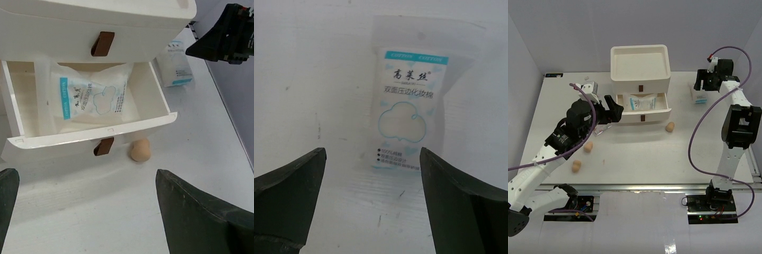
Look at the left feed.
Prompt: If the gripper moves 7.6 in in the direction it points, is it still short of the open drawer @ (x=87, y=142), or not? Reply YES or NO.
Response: NO

